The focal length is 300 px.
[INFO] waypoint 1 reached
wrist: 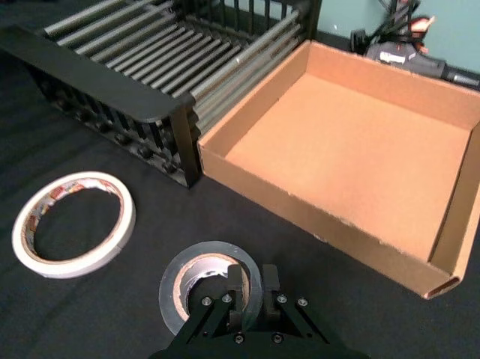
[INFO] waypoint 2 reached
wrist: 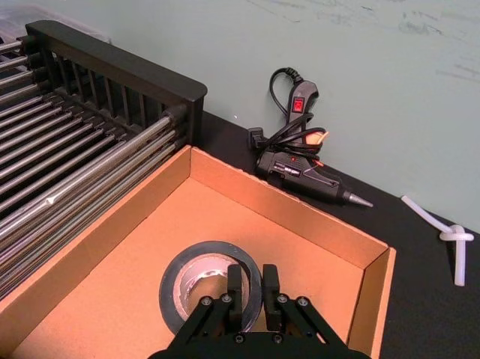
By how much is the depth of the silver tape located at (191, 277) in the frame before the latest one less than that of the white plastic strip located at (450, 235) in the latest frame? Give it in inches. 3.8
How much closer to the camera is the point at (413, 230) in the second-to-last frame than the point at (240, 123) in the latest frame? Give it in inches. 6.0
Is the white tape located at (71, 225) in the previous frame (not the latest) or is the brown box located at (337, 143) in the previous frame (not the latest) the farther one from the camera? brown box
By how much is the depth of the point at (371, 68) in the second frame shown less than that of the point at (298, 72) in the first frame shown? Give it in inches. 3.1
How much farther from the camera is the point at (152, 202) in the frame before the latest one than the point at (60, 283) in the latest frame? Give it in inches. 2.4
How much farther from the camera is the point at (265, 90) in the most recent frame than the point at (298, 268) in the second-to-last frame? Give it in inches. 4.7
